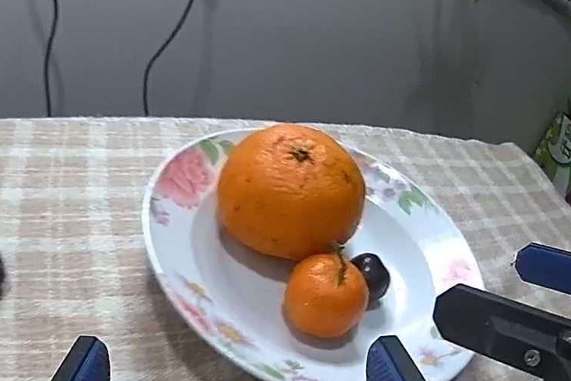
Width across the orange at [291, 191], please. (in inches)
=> 2.7
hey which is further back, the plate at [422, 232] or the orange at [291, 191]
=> plate
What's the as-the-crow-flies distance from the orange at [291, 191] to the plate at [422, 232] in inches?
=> 4.0
